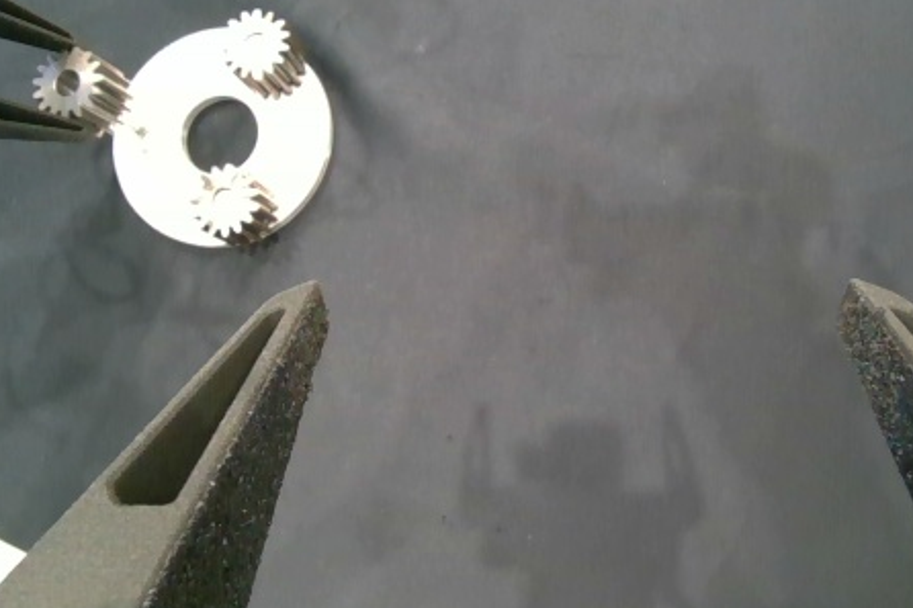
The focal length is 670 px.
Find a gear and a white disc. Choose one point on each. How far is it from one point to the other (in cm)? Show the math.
Gear: pixel (263, 48), depth: about 37.9 cm
White disc: pixel (181, 82), depth: about 40.5 cm
Difference across the image: about 6.1 cm
Depth difference = 40.5 - 37.9 = 2.6 cm
Distance = sqrt(difference across the image^2 + depth difference^2) = sqrt(6.1^2 + 2.6^2) = 6.6 cm
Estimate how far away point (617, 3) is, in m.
0.398
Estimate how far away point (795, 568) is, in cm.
35.8
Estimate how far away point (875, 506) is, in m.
0.358
